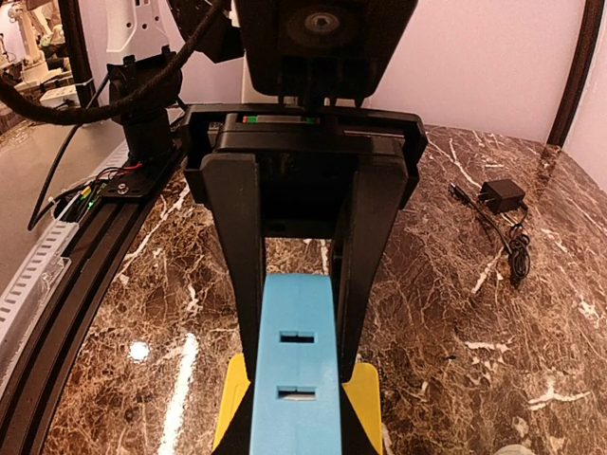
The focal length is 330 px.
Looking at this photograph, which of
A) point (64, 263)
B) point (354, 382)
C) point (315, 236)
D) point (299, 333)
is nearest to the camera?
point (299, 333)

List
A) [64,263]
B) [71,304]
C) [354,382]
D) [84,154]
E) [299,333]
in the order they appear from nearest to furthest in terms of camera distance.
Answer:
1. [299,333]
2. [354,382]
3. [71,304]
4. [64,263]
5. [84,154]

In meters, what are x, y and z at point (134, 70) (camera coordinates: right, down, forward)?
(-0.174, -0.171, 0.295)

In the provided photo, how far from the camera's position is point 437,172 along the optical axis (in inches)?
15.65

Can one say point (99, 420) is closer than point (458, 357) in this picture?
Yes

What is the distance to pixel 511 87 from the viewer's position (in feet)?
1.64

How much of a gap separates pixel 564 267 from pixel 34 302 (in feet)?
1.76

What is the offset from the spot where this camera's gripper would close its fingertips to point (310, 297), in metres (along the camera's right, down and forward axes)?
(0.003, -0.036, -0.018)

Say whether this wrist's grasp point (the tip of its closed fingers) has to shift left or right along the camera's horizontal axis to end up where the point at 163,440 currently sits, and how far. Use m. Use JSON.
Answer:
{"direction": "left", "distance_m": 0.082}

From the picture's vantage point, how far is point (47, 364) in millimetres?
190

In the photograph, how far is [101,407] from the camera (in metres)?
0.17

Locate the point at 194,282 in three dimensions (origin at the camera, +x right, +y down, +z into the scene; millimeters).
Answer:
(-83, 45, 261)

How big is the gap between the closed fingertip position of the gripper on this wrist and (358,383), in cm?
3.2

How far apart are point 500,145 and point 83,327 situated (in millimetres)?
637

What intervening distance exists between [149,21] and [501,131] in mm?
652

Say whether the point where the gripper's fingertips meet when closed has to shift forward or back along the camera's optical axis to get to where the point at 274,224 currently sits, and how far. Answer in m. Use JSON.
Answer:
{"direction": "forward", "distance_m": 0.059}

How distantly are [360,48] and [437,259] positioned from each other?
253 mm

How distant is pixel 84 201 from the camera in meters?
0.35

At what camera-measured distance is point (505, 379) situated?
0.617 ft

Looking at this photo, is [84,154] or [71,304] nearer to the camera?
[71,304]

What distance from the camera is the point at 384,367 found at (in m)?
0.21

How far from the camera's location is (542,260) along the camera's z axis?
0.909 feet

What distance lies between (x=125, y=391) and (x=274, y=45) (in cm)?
22.4

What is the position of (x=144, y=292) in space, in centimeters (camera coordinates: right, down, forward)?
(-12.6, 5.4, 25.1)

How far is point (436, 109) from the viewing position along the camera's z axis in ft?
1.81

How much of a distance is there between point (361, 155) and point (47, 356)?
269 mm

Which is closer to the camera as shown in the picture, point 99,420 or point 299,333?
point 299,333
